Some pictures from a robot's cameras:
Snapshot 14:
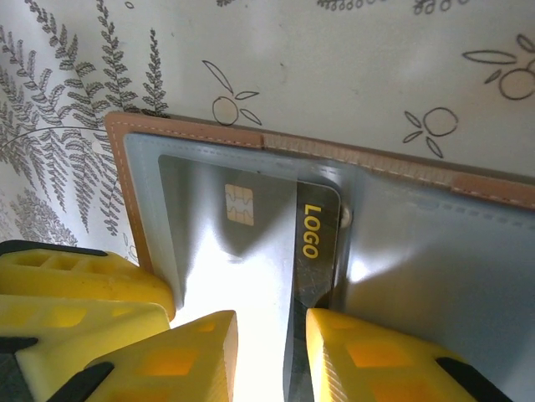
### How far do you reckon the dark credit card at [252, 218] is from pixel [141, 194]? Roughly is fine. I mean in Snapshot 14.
~5 cm

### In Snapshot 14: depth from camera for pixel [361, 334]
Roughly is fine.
~7 cm

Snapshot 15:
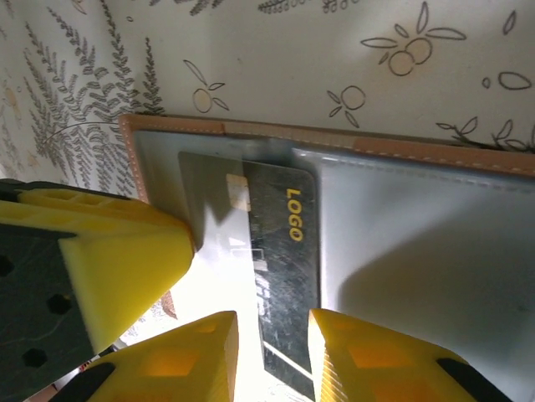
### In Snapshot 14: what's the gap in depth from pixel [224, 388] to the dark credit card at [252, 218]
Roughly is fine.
~2 cm

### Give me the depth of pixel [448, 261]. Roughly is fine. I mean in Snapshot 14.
~7 cm

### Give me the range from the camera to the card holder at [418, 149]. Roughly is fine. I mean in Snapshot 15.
~7 cm

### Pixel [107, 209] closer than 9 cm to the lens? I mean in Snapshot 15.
no

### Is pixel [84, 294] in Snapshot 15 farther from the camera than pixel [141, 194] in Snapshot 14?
no

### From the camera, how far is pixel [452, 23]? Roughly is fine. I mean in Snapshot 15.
~6 cm

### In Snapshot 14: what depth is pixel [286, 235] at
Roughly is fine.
~9 cm

